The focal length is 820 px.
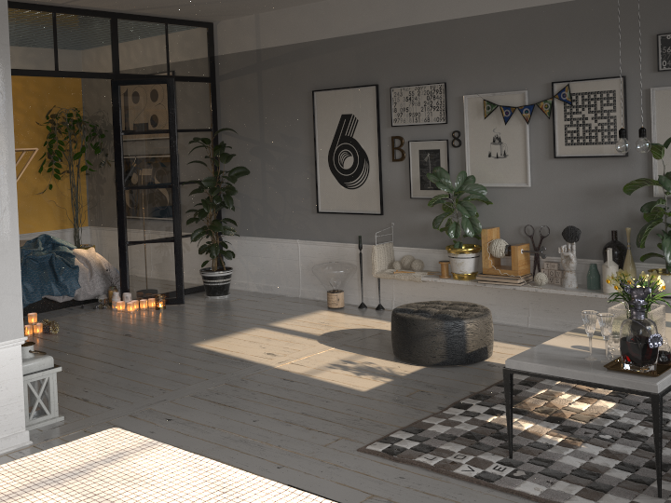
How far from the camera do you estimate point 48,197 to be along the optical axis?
34.5 ft

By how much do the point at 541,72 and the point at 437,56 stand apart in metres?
1.00

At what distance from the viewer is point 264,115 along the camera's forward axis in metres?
8.69

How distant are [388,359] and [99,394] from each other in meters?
2.06

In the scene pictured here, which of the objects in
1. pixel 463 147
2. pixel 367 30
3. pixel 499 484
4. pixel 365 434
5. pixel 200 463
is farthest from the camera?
pixel 367 30

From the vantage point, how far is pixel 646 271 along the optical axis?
20.9ft

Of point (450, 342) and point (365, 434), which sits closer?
point (365, 434)

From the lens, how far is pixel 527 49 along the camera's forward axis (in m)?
6.70

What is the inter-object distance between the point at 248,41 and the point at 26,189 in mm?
3693

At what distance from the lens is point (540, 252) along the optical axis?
21.9 ft

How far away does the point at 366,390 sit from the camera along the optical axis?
5.39 m

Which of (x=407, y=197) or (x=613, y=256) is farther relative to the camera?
(x=407, y=197)

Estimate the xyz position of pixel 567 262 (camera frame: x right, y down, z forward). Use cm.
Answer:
(178, 7, 653)

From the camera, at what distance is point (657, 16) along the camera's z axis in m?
6.03

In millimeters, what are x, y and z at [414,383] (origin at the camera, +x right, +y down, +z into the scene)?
(508, 850, 5529)

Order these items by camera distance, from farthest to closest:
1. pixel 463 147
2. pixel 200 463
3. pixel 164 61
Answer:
pixel 164 61 → pixel 463 147 → pixel 200 463

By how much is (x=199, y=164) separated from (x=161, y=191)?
88 cm

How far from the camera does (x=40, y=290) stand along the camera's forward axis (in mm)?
8009

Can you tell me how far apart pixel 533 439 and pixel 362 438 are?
88 cm

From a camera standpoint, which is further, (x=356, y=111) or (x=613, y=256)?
(x=356, y=111)

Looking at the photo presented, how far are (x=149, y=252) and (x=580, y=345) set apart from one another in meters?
5.08

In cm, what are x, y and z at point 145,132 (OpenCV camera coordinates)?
(-191, -119, 816)

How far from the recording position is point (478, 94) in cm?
700
